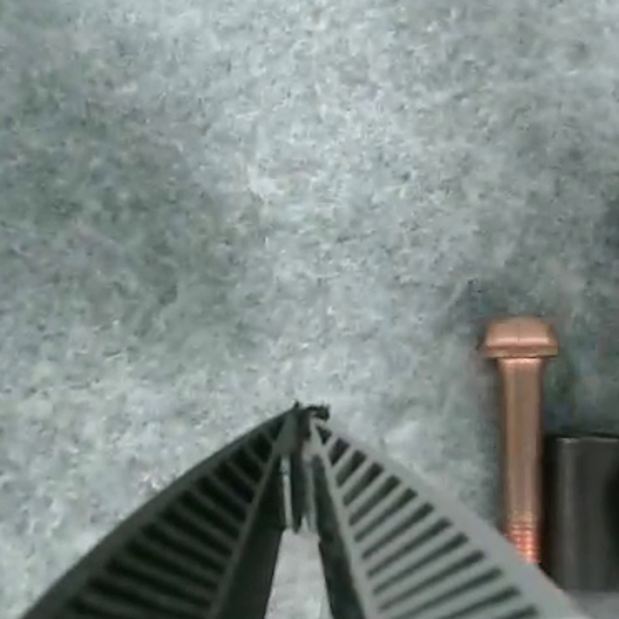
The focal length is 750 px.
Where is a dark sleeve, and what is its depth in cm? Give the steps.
Position in the image: (584, 510)
Edges: (585, 435), (585, 591)
Size in pixels = 591 − 435 = 156 px
Physical size ≈ 3.4 cm
Depth = focal length × physical size ÷ size in pixels = 750 × 3.4 ÷ 156 = 16.3 cm
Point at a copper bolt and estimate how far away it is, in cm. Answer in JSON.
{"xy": [518, 425], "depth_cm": 17.1}
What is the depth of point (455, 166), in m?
0.184
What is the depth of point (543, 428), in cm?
17.7
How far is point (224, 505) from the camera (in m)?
0.108
